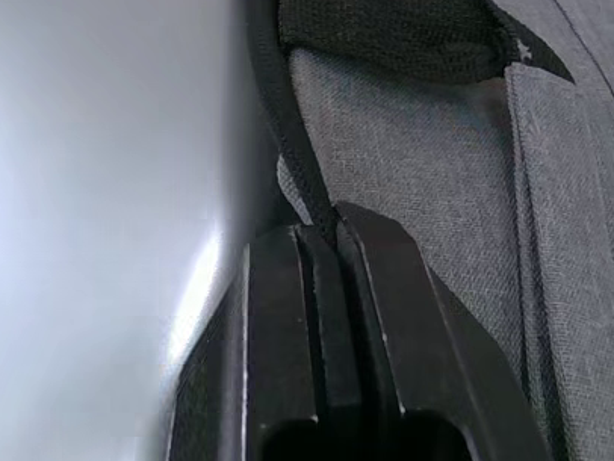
Pixel column 43, row 417 or pixel column 427, row 321: which one is nearer the camera? pixel column 427, row 321
how far is pixel column 18, row 228 from pixel column 578, row 209 in real life
Roughly is fine. 4 inches
How far is pixel column 43, row 417 away from pixel column 486, row 309? Roughly is fine. 3 inches
Which is closest to the camera between pixel column 607, row 436 and pixel column 578, row 209? pixel column 607, row 436
Camera-to-pixel column 413, row 49 range? Roughly is fine. 5 inches
What is the direct line distance between pixel column 413, row 49 and pixel column 607, row 436? Roughly is fine. 3 inches
Estimate depth: pixel column 486, row 309. Roughly is fine. 4 inches
How much distance separates the camera from pixel column 18, row 228? Roughly is fine. 4 inches
